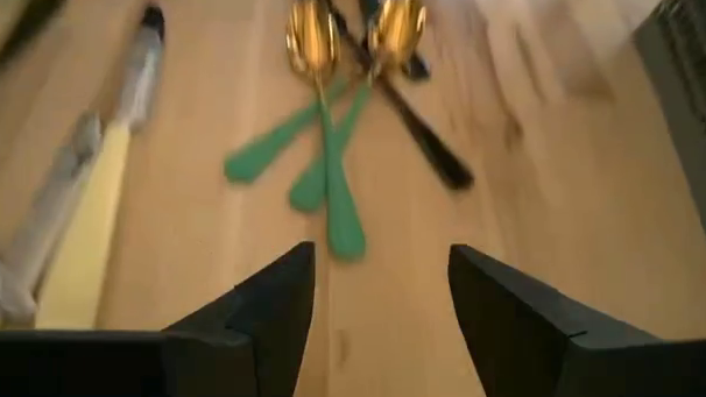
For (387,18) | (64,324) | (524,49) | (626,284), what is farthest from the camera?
(524,49)

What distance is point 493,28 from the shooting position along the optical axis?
0.32 metres

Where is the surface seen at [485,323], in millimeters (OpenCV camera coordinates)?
(29, 28, 83)

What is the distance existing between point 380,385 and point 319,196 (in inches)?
3.92

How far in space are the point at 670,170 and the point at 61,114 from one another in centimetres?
39.8

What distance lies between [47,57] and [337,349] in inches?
9.37

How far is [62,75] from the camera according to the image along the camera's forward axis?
217mm

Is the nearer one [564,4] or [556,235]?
[556,235]

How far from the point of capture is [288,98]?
0.24 m

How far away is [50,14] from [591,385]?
1.067 ft

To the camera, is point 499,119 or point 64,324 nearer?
point 64,324

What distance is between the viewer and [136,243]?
7.01 inches

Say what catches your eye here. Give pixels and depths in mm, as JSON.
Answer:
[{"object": "dark utensil", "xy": [422, 136], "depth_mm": 244}, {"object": "cream-handled knife", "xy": [90, 218], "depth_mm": 176}]

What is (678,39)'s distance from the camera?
0.31 metres

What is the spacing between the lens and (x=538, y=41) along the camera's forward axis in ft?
1.05

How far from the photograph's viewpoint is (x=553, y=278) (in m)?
0.21

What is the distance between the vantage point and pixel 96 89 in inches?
8.52

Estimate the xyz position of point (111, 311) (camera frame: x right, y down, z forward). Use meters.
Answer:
(-0.105, 0.049, 0.162)
